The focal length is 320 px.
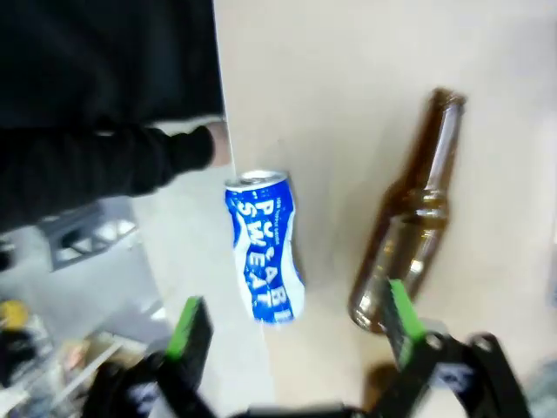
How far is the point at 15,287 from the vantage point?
2.530 meters

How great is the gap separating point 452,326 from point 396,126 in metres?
0.196

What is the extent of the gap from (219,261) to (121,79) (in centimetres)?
122.6

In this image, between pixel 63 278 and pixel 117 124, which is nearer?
pixel 117 124

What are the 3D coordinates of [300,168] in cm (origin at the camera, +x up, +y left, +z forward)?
(3.8, -1.8, 26.5)

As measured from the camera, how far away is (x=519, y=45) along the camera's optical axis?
0.570ft

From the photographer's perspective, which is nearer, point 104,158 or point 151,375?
point 151,375

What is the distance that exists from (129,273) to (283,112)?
5.705 feet

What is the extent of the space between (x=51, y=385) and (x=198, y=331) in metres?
2.572

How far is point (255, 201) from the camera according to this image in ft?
0.769

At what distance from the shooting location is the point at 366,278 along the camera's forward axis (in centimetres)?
22.9

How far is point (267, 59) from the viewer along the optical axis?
0.804ft

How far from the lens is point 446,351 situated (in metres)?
0.086

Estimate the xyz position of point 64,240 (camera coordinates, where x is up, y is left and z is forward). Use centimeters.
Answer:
(-15.9, 127.3, 156.3)

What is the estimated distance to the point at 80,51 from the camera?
199 millimetres

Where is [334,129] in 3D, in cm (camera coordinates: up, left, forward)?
(6.8, -4.4, 24.6)

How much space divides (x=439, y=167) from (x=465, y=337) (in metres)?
0.184

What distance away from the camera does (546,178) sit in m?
0.196

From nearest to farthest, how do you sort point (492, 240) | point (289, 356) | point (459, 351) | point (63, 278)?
point (459, 351), point (492, 240), point (289, 356), point (63, 278)

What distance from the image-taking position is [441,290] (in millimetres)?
255

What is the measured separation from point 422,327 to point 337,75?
0.199 m

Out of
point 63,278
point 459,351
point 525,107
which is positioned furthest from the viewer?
point 63,278

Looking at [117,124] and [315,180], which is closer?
[315,180]
